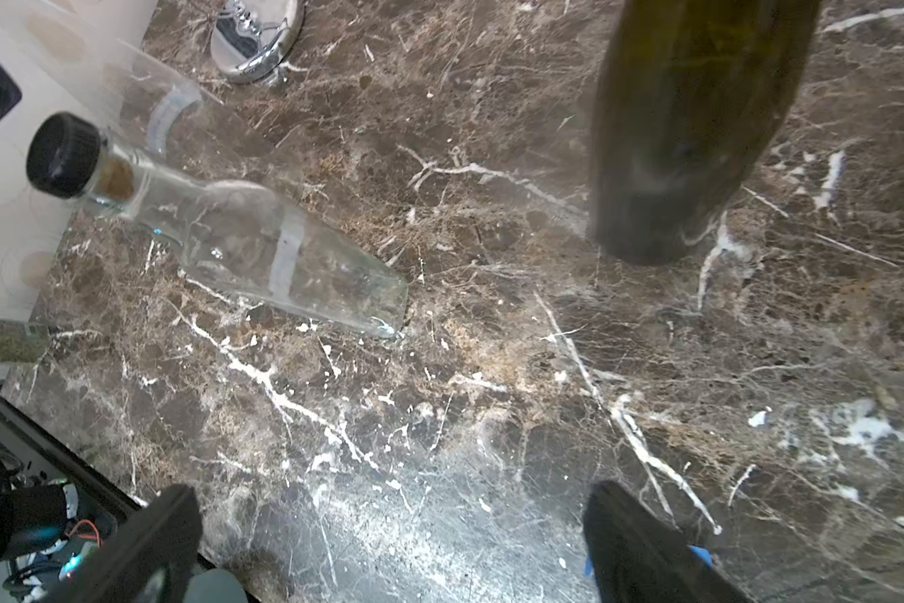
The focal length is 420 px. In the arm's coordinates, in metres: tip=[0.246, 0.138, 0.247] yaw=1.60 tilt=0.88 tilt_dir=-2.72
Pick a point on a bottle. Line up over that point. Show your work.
Bottle: pixel (255, 248)
Spot straight below the gripper: (533, 447)
Error right in the image ≈ -0.112 m
Error up in the image ≈ 0.098 m
Image right, in the arm's axes = (cos(yaw), sin(yaw)) = (cos(1.60), sin(1.60)) = (-0.029, 1.000)
Image up, in the arm's axes = (-sin(yaw), cos(yaw)) = (-1.000, -0.029)
Move = error right × image right + error up × image up = -0.112 × (-0.029, 1.000) + 0.098 × (-1.000, -0.029) = (-0.095, -0.115) m
Target = tip + move = (0.246, 0.138) + (-0.095, -0.115) = (0.151, 0.023) m
Length of the move = √((-0.095)² + (-0.115)²) = 0.149 m
Already lined up (within 0.02 m)? 0.149 ≥ 0.02, so no
